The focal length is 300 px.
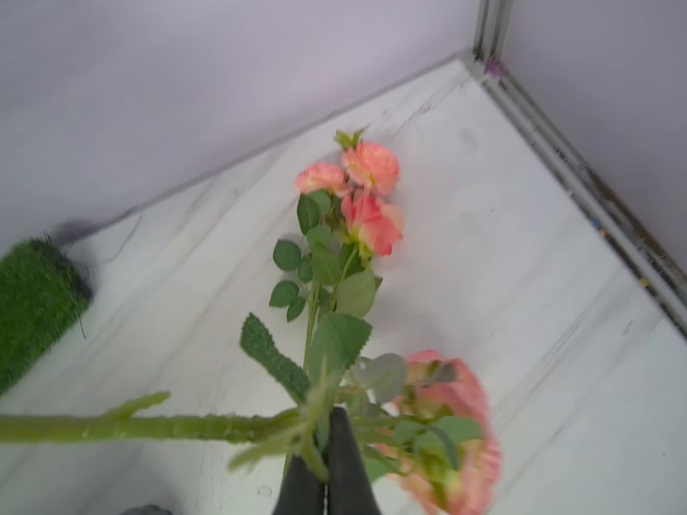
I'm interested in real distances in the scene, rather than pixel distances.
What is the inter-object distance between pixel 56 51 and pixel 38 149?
15.1 centimetres

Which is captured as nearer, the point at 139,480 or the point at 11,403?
the point at 139,480

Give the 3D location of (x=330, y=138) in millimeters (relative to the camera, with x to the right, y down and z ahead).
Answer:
(-23, -177, 483)

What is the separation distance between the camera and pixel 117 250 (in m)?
0.496

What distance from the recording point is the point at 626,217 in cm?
36.4

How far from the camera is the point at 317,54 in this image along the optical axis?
1.437 feet

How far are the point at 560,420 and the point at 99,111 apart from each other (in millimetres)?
632

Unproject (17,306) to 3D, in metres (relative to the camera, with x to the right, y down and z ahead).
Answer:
(-0.501, 0.070, 0.431)

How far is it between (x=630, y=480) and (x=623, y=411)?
0.160 ft

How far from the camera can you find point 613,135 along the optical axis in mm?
358

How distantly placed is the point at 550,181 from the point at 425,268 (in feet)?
0.579

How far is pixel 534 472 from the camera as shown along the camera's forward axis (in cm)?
28.1

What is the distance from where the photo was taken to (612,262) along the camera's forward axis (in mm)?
332

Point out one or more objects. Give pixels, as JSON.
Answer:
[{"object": "held pink flower spray", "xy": [448, 409]}]

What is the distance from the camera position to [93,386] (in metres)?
0.408

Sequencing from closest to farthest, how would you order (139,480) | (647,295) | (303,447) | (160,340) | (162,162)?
(303,447), (647,295), (139,480), (160,340), (162,162)

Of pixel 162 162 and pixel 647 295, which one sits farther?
pixel 162 162

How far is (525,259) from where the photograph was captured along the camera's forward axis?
0.351 m
